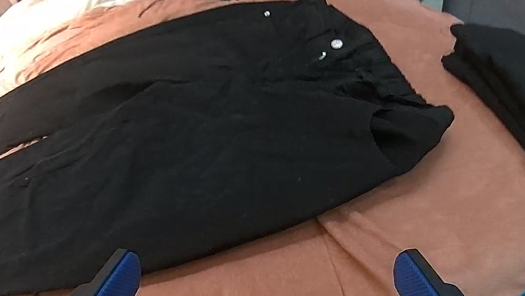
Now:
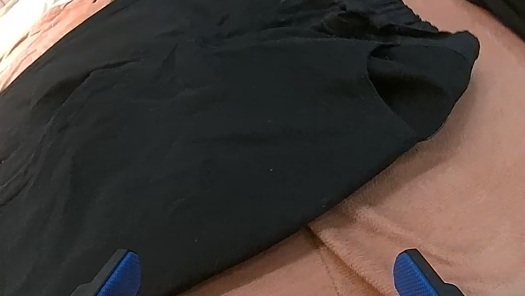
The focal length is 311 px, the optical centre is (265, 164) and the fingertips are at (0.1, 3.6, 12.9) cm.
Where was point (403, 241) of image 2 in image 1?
[378, 237]
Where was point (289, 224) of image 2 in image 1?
[302, 215]
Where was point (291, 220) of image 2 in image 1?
[304, 213]
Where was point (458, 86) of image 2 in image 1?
[430, 143]
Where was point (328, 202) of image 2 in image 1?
[331, 205]
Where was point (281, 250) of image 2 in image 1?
[294, 230]
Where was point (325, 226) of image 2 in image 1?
[328, 219]
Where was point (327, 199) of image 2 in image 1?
[330, 202]
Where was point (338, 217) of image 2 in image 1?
[338, 215]
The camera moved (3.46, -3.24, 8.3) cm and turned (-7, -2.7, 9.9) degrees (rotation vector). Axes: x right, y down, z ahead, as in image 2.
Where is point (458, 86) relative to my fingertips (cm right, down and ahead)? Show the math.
Same point in image 1: (430, 143)
Lens distortion: too large to triangulate
Depth ≈ 18.0 cm
Right of the camera ≈ 13.4 cm
Down from the camera ≈ -5.4 cm
Offset = (right, down, depth) - fingertips = (13.4, -5.4, 18.0) - (0.1, 3.6, 12.9) = (13.3, -9.0, 5.1) cm
Would closing now pinch that exact spot? no
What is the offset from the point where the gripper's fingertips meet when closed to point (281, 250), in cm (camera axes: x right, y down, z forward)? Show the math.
Same point in image 1: (294, 230)
Lens distortion: small
With the camera's turn undone = (294, 230) rotated by (7, 2.7, -9.9) degrees = (316, 184)
Shift in y = 184 - 250 = -66 px
Pixels from centre = 184 - 164 = 20 px
Depth = (focal length * move down - pixels from centre * move ahead) / shift = (311 * (-3.24) - 20 * 8.3) / (-66) = (-1007.64 - 166) / (-66) = -1173.64 / (-66) = 17.8 cm
Right of the camera ≈ 0.9 cm
Down from the camera ≈ 5.1 cm
Offset = (right, down, depth) - fingertips = (0.9, 5.1, 17.8) - (0.1, 3.6, 12.9) = (0.8, 1.5, 4.9) cm
Would closing now pinch that exact spot? no
